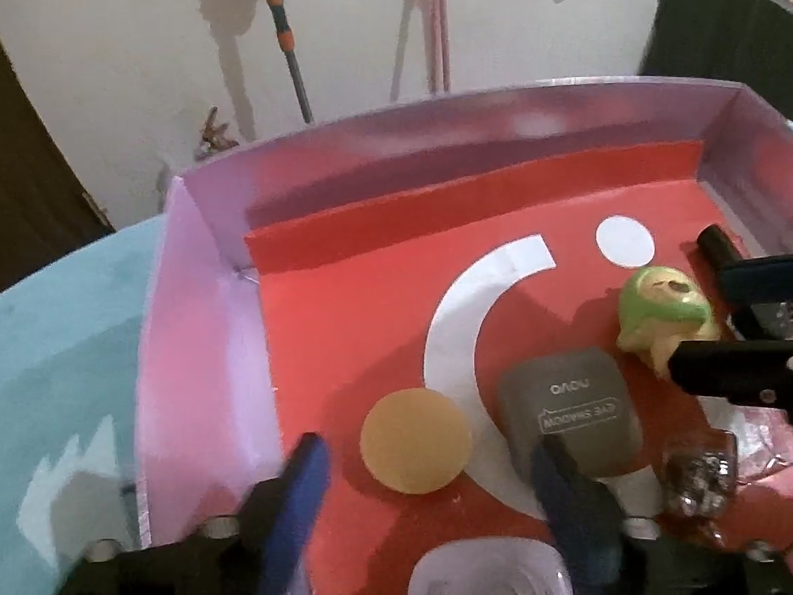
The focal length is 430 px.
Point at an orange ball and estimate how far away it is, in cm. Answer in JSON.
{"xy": [416, 440], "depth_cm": 14.4}
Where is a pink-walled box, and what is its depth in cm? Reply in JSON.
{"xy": [200, 334], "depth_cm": 14.3}
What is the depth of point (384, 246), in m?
0.202
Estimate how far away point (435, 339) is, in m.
0.180
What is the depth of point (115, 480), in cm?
15.2
